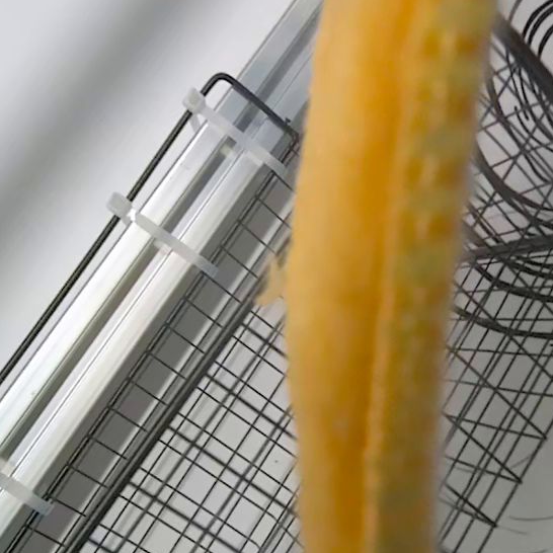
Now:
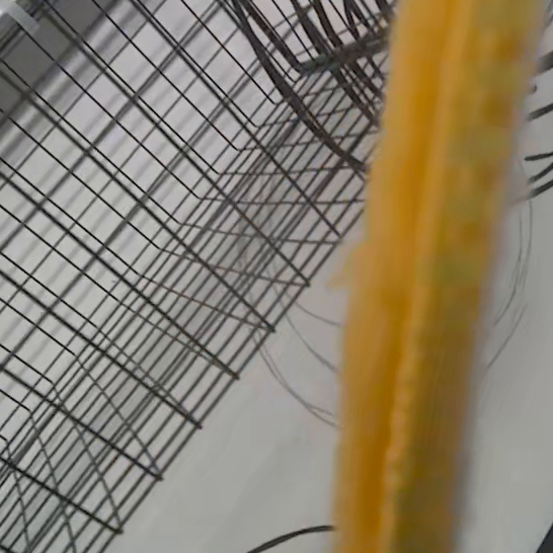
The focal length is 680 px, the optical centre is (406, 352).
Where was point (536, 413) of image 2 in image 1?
out of view
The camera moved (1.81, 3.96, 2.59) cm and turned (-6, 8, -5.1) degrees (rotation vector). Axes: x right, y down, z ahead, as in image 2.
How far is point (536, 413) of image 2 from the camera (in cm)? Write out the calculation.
Match in image 1: out of view, so can't triangulate
Depth by eye ~ 45.3 cm
